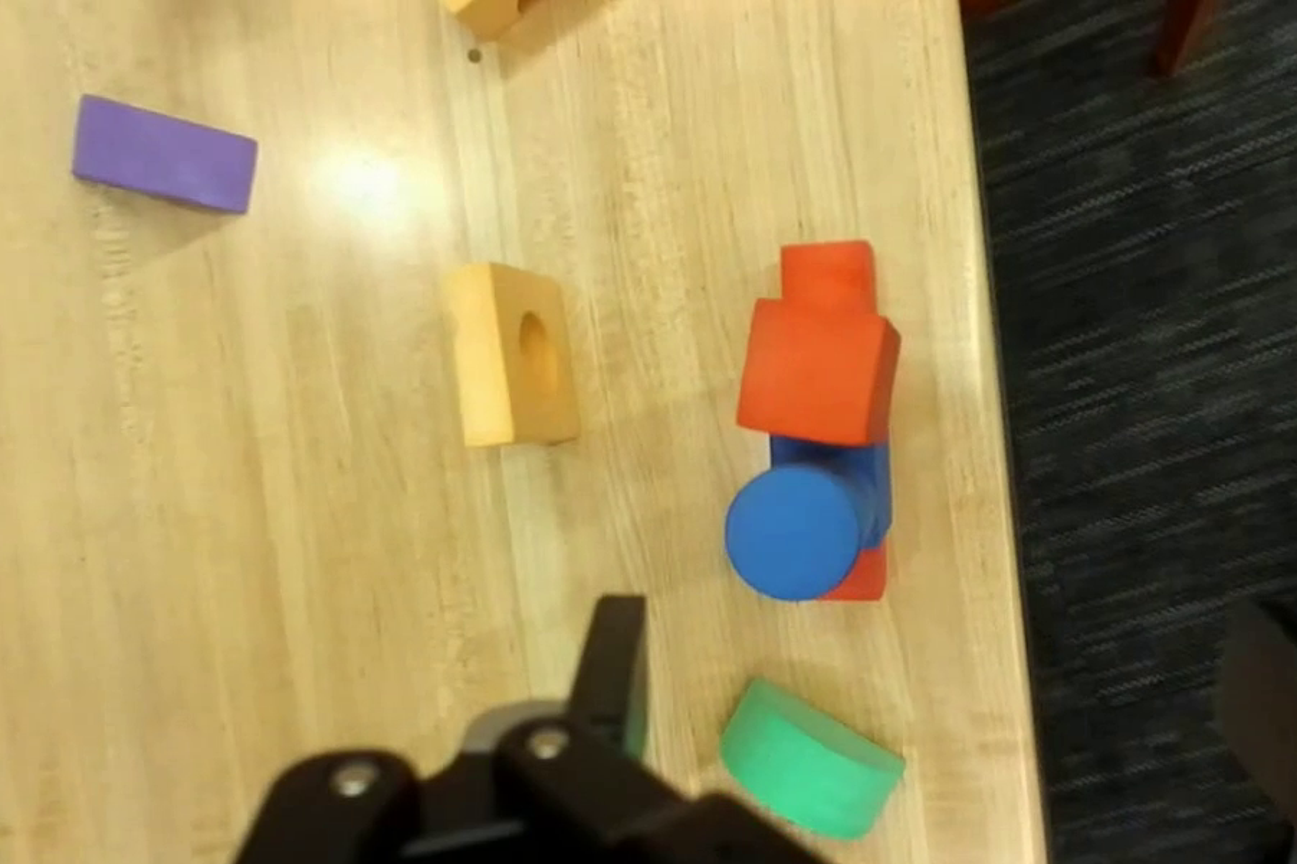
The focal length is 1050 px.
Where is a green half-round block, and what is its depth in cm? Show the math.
Pixel: (803, 759)
Edges: (729, 722), (881, 810)
Apparent span = √((881 − 729)² + (810 − 722)²) = 176 px
Actual span ≈ 7.9 cm
Depth = focal length × actual span ÷ apparent span = 1050 × 7.9 ÷ 176 = 47.1 cm
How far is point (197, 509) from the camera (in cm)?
55.5
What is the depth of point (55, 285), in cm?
56.1
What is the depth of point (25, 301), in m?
0.57
